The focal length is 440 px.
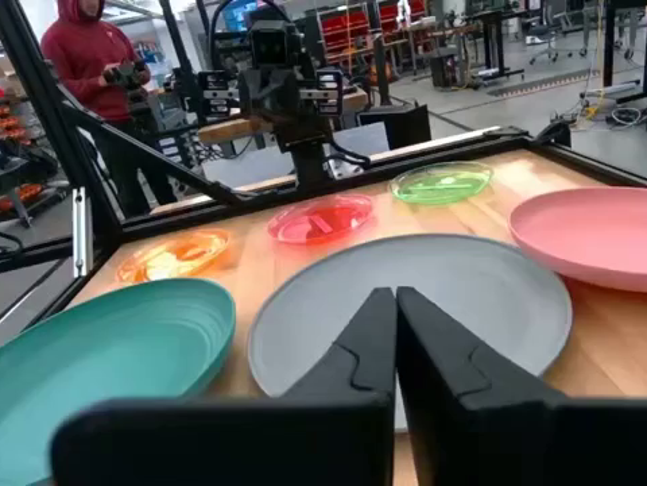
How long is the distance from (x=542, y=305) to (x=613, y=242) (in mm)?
127

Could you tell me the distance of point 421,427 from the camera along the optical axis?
81mm

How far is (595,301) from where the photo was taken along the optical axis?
1.102 ft

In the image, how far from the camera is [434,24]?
188.01 inches

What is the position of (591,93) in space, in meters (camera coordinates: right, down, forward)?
(2.360, -1.315, 3.704)

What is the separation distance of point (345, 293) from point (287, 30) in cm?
34.3

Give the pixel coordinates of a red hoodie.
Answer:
[95,68]

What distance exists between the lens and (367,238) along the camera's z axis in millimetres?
548

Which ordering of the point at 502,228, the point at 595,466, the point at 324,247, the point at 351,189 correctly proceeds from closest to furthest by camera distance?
the point at 595,466
the point at 502,228
the point at 324,247
the point at 351,189

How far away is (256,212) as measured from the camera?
73.6 cm

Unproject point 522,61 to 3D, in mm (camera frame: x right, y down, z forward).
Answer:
(2411, -2199, 5153)

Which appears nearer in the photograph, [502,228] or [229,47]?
[502,228]

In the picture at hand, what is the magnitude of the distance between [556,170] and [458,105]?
4078 millimetres

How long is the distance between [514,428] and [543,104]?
4.531 m

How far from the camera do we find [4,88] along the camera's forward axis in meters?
4.390

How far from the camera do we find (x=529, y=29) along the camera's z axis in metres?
4.969

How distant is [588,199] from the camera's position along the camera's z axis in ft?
1.456

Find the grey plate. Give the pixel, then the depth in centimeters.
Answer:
(457,286), 39.9 centimeters
